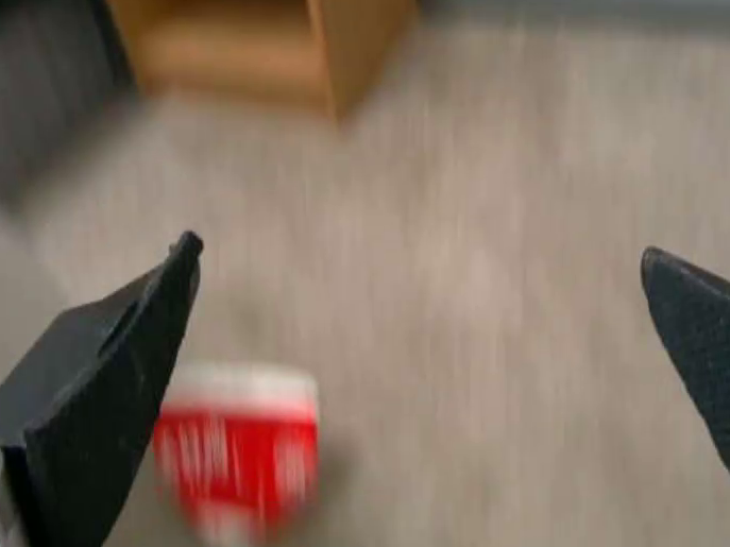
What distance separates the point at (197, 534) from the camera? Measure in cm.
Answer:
37.8 centimetres
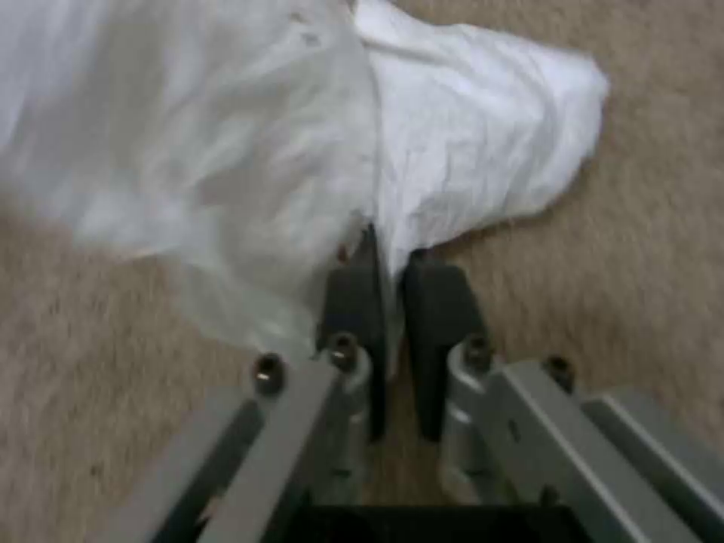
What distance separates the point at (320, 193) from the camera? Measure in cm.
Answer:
13.2 centimetres
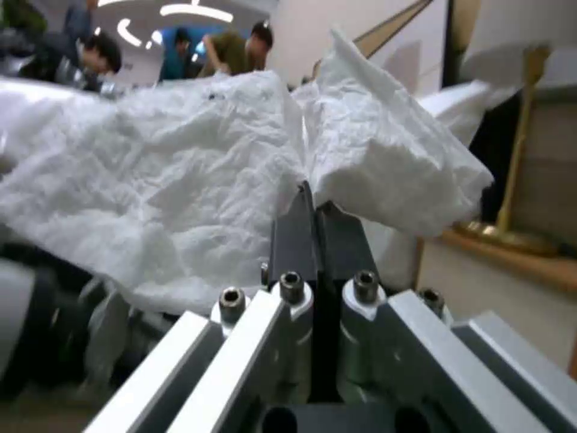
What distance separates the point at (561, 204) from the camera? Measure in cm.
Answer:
75.5 centimetres
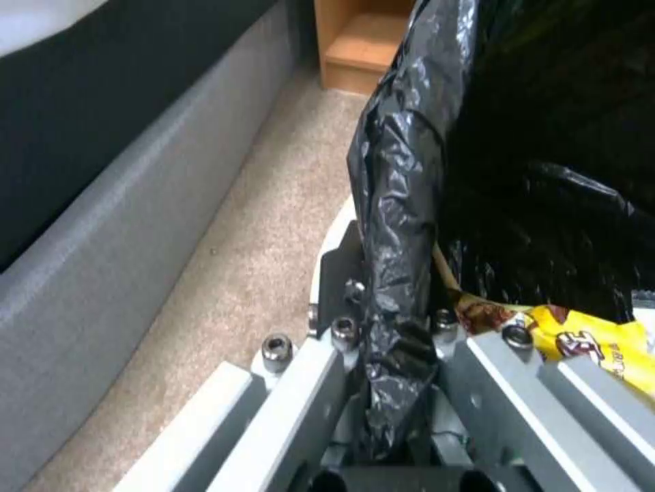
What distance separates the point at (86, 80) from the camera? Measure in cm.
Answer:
37.7 centimetres
